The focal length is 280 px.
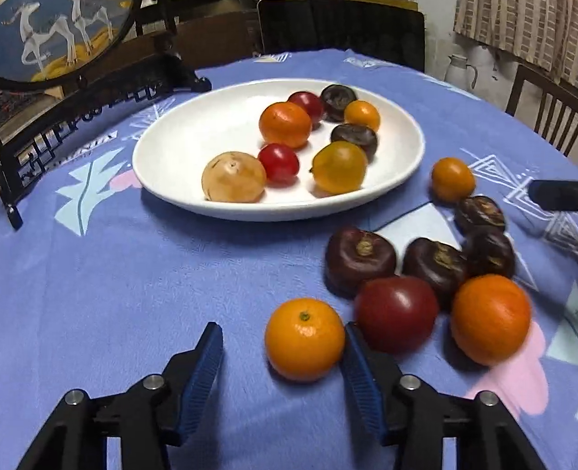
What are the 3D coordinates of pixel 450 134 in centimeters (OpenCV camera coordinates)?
(19.9, -12.8, 28.8)

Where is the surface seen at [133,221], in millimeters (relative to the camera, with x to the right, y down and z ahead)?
(-125, -13, 200)

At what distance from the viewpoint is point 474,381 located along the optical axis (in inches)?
4.11

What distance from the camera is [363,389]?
3.21 inches

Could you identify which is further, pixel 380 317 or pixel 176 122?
pixel 176 122

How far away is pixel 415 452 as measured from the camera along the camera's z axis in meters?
0.05

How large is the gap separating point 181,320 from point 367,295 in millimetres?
99

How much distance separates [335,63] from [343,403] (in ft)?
1.98

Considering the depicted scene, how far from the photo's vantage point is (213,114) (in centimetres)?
29.4

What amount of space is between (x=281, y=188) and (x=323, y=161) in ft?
0.13

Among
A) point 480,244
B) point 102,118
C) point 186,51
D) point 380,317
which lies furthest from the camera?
point 186,51

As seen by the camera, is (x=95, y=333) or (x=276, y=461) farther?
(x=95, y=333)

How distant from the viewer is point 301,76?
44.7 cm

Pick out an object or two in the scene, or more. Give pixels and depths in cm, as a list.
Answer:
- dark red tomato (397, 313): 10.2 cm
- small round orange mandarin (305, 345): 9.9 cm
- oval white plate (177, 174): 22.2 cm

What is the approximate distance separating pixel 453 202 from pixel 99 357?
0.27 m

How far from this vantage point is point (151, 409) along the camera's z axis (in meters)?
0.06

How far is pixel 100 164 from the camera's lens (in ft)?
0.93

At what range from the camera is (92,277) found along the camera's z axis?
0.536 ft
